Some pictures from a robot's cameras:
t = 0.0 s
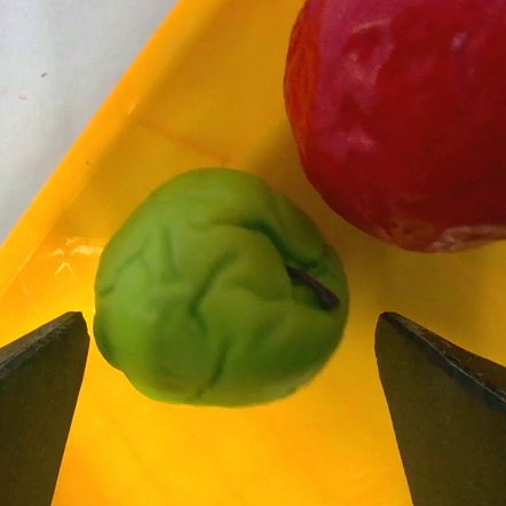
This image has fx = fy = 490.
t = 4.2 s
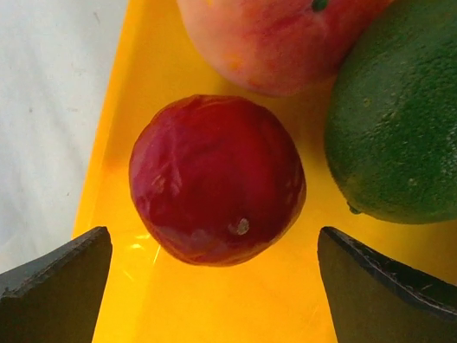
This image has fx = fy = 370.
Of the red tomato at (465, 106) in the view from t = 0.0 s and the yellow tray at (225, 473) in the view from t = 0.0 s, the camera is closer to the red tomato.
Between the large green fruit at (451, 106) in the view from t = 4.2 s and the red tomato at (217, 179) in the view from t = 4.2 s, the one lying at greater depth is the red tomato.
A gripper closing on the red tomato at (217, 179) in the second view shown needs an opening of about 6.5 cm.
